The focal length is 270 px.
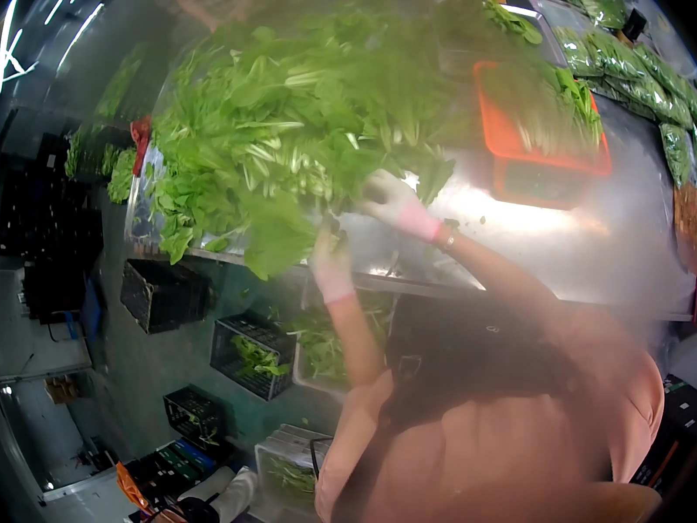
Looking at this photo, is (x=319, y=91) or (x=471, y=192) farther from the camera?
(x=471, y=192)

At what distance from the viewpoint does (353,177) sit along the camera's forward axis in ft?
1.130

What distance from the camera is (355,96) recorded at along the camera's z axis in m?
0.465

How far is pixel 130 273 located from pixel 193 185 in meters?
1.152

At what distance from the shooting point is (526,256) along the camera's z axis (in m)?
0.465

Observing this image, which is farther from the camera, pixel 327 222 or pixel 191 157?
pixel 191 157

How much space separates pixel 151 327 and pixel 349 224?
132.0cm

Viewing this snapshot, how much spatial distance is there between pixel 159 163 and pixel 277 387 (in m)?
1.188

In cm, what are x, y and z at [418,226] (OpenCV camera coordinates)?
(10.3, -5.1, 38.3)

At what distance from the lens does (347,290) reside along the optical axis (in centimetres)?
44.5

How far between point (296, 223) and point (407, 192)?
0.601 ft

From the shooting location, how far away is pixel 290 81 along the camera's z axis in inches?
17.87

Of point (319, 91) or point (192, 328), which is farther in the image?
point (192, 328)

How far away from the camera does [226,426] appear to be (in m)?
1.481

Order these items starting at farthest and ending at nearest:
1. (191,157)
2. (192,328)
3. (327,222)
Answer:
1. (192,328)
2. (191,157)
3. (327,222)

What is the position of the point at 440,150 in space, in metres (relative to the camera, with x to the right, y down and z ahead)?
(0.201, -0.235, 0.518)

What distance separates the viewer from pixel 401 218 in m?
0.381

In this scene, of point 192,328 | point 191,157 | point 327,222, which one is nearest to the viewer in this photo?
point 327,222

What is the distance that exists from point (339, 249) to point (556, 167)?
46.0cm

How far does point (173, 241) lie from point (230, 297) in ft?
2.910

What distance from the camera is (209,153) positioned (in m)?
0.513

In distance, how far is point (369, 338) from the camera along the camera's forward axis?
1.459 ft

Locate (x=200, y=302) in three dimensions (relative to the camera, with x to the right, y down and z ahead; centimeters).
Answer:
(-95.1, 27.0, 152.7)
